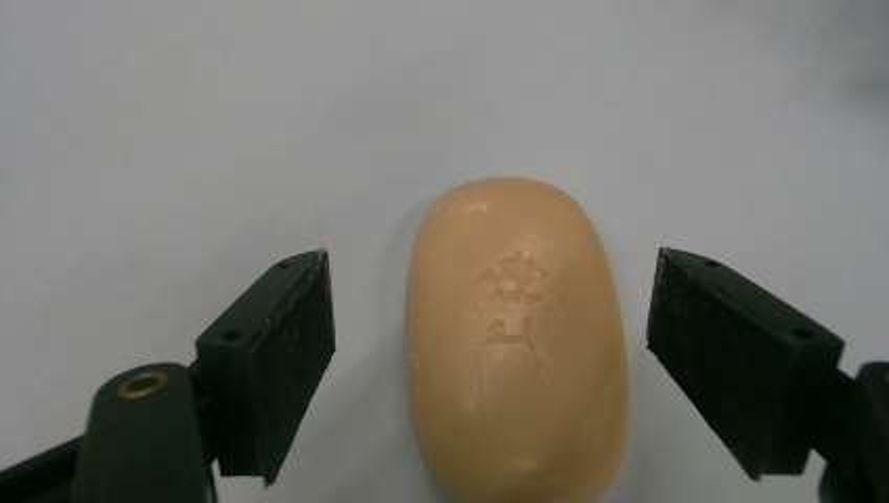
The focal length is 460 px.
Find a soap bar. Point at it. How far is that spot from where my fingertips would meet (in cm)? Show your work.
Where the fingertips would meet: pixel (483, 282), depth ≈ 11.4 cm
Soap bar: pixel (514, 332), depth ≈ 11.2 cm
Ahead = object depth − fingertip depth = 11.2 − 11.4 = -0.2 cm
Right of the fingertips ≈ 0.8 cm
Down from the fingertips ≈ 1.2 cm
Total distance = √(ahead² + right² + down²) = √((-0.2)² + 0.8² + 1.2²) = 1.5 cm
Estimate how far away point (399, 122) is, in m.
0.17
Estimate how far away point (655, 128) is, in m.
0.17
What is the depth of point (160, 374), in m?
0.07
